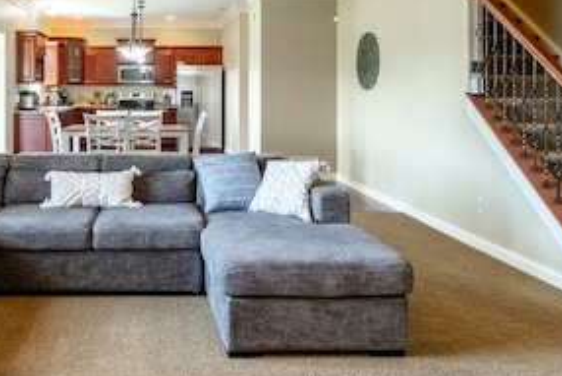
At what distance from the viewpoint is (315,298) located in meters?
2.74

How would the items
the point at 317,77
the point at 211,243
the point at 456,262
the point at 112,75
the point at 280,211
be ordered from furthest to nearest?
the point at 112,75, the point at 317,77, the point at 456,262, the point at 280,211, the point at 211,243

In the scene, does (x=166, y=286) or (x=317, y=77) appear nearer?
(x=166, y=286)

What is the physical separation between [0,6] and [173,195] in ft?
15.0

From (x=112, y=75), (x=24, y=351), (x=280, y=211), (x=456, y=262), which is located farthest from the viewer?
(x=112, y=75)

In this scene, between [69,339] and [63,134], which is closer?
[69,339]

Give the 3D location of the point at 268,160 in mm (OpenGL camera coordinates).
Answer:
(-124, 214, -4024)

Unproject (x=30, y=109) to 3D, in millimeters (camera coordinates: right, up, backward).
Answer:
(-3957, 1196, -7666)

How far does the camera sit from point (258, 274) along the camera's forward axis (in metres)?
2.65

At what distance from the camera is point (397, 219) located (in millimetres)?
5659

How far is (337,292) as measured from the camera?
2.74m

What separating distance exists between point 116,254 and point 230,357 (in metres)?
0.96

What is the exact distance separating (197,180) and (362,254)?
4.85 feet

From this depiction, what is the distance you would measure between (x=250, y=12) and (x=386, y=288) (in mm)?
5711

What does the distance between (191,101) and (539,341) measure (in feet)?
26.1

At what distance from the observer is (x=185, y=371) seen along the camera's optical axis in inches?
98.8

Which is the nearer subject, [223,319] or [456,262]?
[223,319]

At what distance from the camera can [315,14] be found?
23.2 ft

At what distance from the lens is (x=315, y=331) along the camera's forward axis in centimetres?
277

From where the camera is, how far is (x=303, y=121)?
727 cm

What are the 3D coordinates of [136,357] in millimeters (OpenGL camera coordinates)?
(-698, -787, -2558)

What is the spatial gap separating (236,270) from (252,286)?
10 centimetres

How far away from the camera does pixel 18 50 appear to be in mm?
7267
